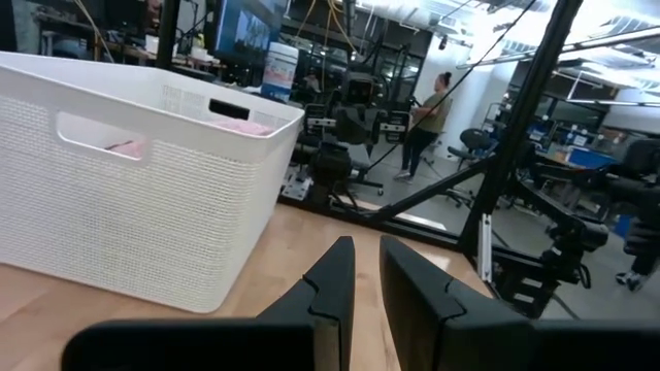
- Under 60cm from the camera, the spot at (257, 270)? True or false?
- true
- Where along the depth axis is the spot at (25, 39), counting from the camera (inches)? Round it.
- about 157in
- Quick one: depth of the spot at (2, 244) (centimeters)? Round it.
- about 36cm
